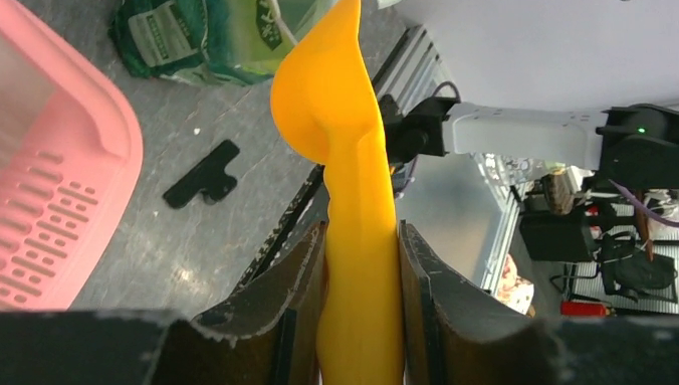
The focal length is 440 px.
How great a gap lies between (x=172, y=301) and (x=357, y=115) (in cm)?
36.4

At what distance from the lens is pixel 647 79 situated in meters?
0.73

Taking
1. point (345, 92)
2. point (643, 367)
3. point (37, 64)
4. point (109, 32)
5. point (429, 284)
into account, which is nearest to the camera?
point (643, 367)

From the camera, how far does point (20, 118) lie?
36.2 centimetres

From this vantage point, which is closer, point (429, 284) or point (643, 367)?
point (643, 367)

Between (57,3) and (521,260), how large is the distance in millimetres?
3427

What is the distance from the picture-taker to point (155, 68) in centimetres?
41.4

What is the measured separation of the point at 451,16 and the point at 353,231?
77.9cm

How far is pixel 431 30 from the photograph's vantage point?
0.84m

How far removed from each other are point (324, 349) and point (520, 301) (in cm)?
264.6

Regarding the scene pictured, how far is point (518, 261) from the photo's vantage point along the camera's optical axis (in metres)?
3.25

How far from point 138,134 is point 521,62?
717mm

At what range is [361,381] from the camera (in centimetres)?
11.2

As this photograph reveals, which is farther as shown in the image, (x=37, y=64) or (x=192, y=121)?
(x=192, y=121)

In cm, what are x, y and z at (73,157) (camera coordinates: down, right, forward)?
(-2.5, -18.4, 31.1)

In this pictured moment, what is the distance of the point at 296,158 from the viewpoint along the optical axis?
1.919ft

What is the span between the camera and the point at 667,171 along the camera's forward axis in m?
0.43

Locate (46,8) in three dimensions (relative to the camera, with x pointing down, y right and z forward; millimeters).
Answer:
(-159, -252, 382)

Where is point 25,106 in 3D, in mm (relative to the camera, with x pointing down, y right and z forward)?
(-70, -253, 363)

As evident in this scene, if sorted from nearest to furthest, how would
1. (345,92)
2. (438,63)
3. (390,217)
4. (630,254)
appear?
(390,217)
(345,92)
(438,63)
(630,254)

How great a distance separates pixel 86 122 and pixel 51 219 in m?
0.07

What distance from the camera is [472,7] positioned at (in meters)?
0.77

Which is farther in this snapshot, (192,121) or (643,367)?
(192,121)
